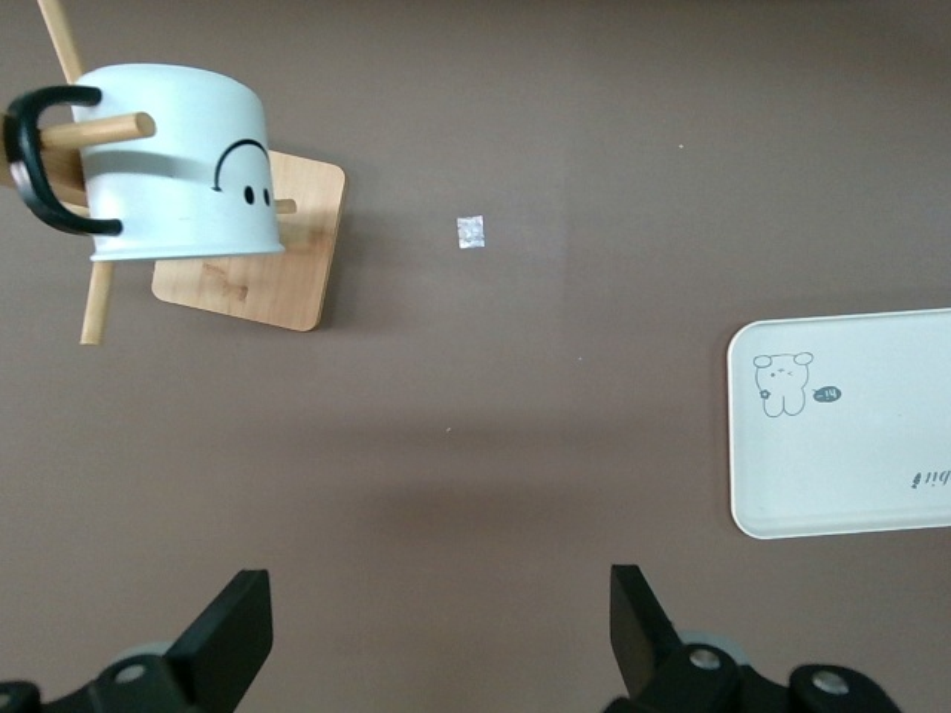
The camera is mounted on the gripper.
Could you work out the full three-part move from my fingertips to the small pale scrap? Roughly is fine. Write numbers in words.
right zero centimetres, then up sixteen centimetres, then forward forty centimetres
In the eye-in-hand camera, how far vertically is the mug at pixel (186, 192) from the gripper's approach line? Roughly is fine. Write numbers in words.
up thirteen centimetres
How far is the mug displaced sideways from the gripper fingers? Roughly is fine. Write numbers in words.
left thirteen centimetres
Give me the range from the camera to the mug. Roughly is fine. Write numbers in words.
twenty-seven centimetres
